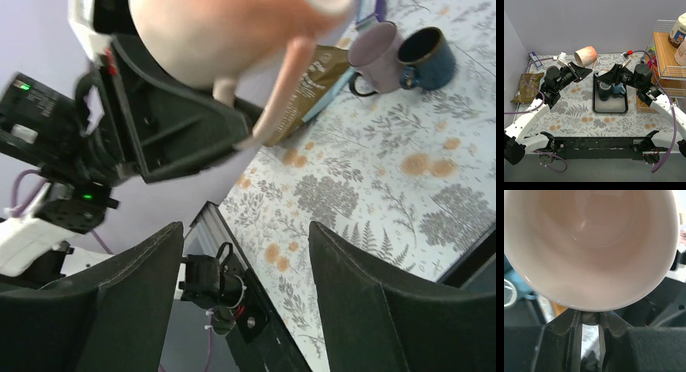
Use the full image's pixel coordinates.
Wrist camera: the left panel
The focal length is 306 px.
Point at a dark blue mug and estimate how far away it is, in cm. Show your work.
Location: (425, 55)
Edges: (424, 28), (429, 90)
Apparent size = √((429 - 424)² + (90 - 28)²) = 62 px
Real size ≈ 9.2 cm
Distance = focal length × real size / apparent size = 306 × 9.2 / 62 = 45.4 cm
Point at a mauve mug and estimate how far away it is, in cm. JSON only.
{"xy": [376, 46], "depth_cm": 52.9}
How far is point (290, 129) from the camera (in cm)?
63.8
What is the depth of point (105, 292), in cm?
7.0
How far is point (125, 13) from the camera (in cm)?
22.8
